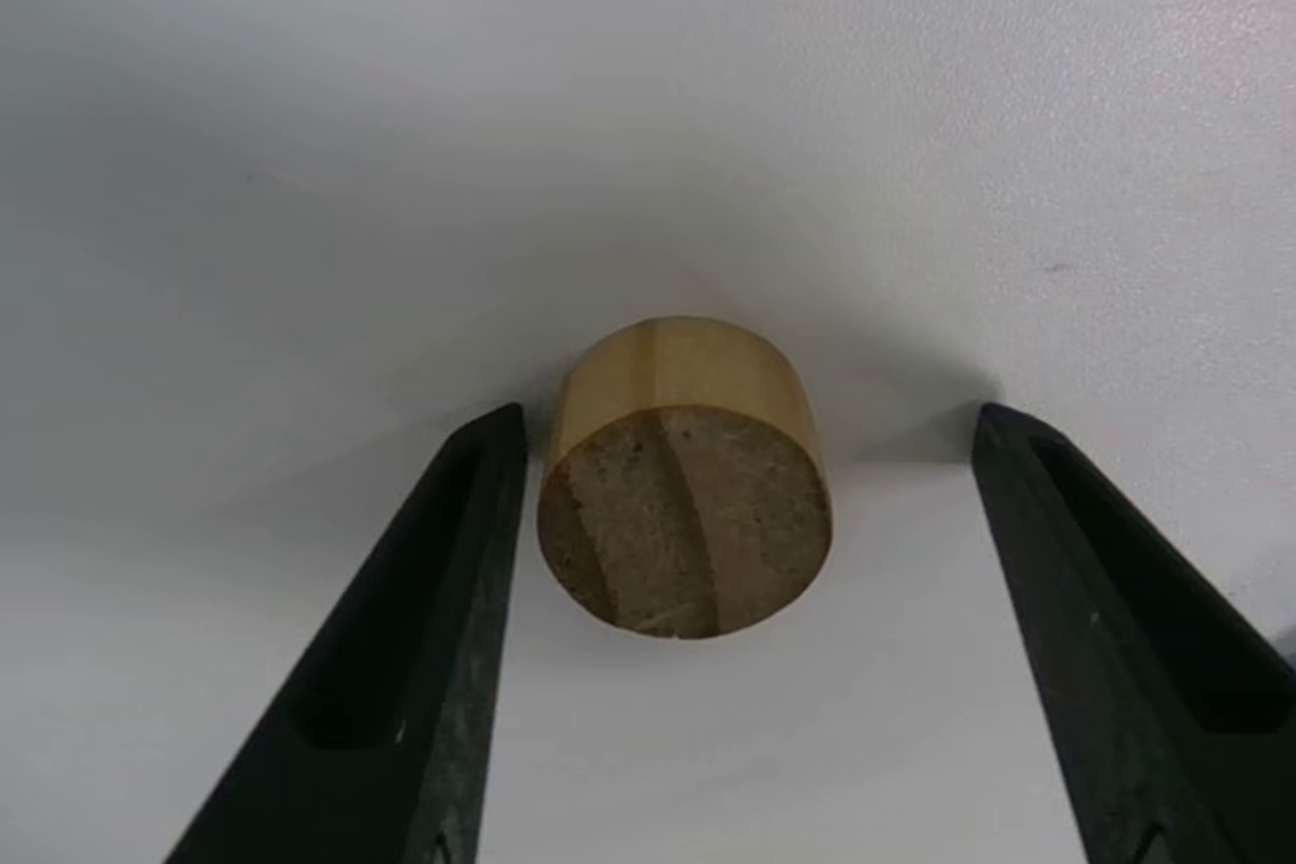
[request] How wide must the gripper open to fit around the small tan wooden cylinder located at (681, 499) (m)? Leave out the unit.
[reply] 0.029
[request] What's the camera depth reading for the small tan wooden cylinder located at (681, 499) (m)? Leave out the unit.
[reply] 0.108
